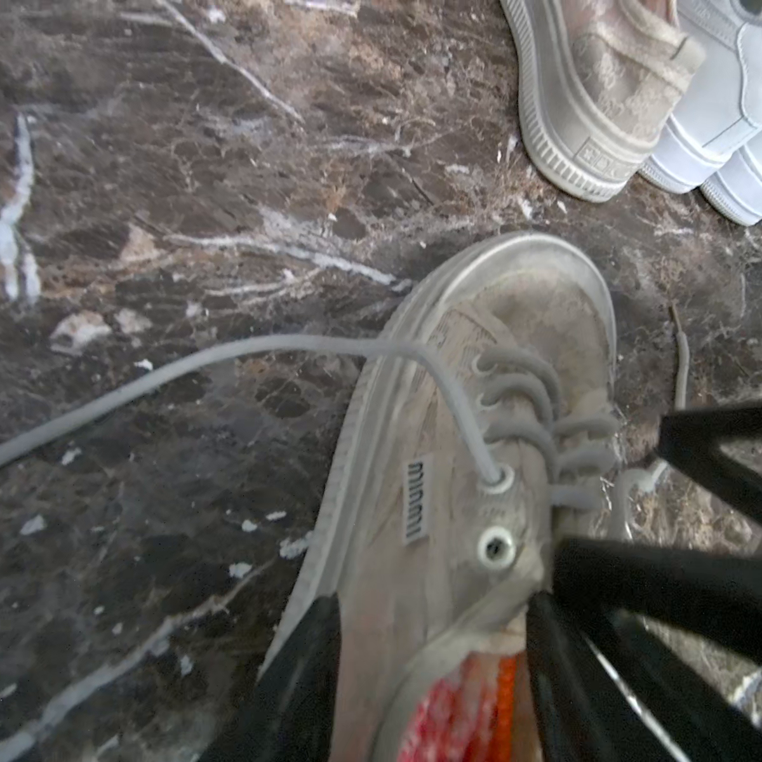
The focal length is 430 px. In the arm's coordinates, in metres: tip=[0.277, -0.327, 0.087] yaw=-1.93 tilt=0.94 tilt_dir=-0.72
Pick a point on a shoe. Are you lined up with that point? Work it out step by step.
Shoe: at (609, 61)
Going straight down, the gripper lands at: (427, 611)
Offset right in the picture ≈ 0.111 m
Offset up in the picture ≈ 0.239 m
Picture right, in the arm's axes = (cos(yaw), sin(yaw)) = (cos(-1.93), sin(-1.93)) = (-0.352, -0.936)
Picture up, in the arm's axes = (-sin(yaw), cos(yaw)) = (0.936, -0.352)
Move = offset right * picture right + offset up * picture up = 0.111 * (-0.352, -0.936) + 0.239 * (0.936, -0.352) = (0.185, -0.188) m
Target = tip + move = (0.277, -0.327) + (0.185, -0.188) = (0.462, -0.515) m
Distance to move = sqrt(0.185^2 + (-0.188)^2) = 0.264 m
Lined up (within 0.02 m)? 0.264 >= 0.02, so no
